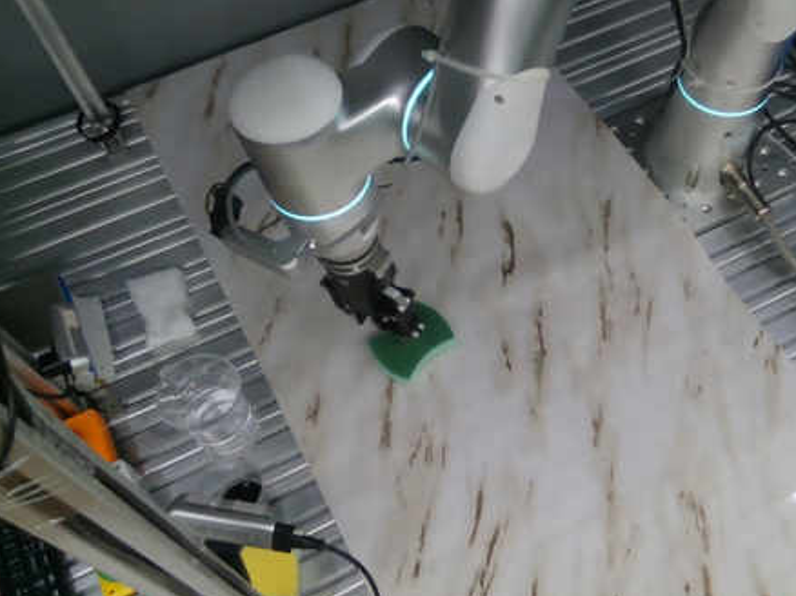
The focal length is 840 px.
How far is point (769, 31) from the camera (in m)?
0.956
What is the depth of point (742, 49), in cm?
98.3
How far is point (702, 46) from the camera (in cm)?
101.5
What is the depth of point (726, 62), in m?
1.007
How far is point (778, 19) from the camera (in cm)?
93.7
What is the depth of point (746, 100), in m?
1.061
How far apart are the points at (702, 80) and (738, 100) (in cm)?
5.4
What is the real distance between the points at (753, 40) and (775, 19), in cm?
3.9
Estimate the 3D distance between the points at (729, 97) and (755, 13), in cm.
14.1
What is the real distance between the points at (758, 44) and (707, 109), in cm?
12.4
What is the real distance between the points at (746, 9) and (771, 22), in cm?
3.4
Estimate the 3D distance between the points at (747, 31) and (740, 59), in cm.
4.3
